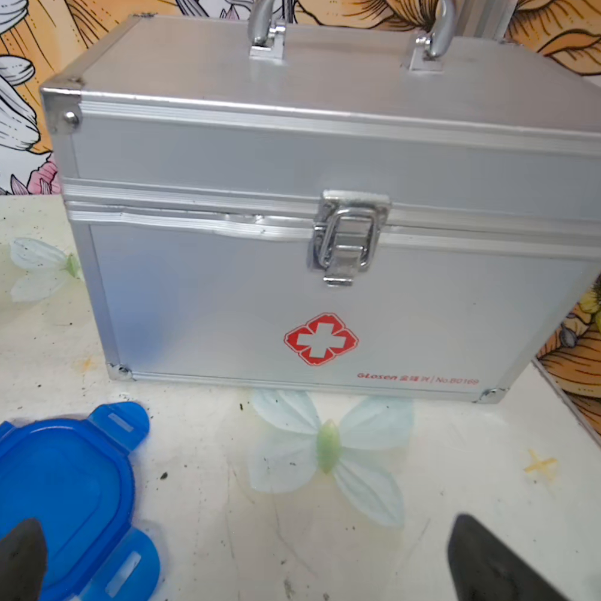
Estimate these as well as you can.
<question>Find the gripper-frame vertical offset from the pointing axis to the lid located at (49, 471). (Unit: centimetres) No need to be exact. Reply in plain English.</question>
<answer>The up/down offset of the lid located at (49, 471) from the tool axis, in gripper coordinates, is 8 cm down.</answer>
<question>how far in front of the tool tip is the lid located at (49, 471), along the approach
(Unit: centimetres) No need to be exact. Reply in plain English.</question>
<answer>Depth-wise, along the approach, the lid located at (49, 471) lies in front of the fingers by 9 cm.</answer>
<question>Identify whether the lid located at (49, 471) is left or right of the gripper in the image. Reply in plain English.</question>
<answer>The lid located at (49, 471) lies to the gripper's left.</answer>
